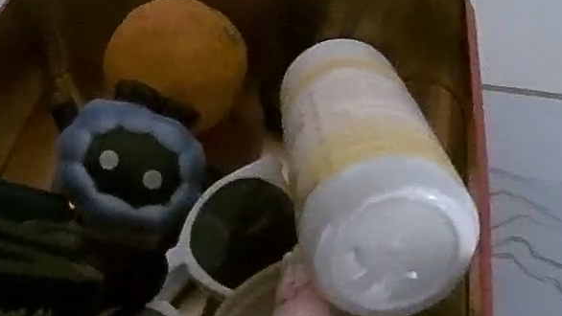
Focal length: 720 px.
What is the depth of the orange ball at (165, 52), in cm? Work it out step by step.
Actual span ~ 5.2 cm
Edges: (116, 29), (242, 88)
Span in the image = sqrt((242 - 116)**2 + (88 - 29)**2) = 139 px
Depth = focal length * actual span / span in the image = 720 * 5.2 / 139 = 26.9 cm
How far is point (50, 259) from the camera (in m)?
0.134
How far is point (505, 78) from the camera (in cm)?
31.0
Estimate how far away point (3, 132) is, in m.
0.268
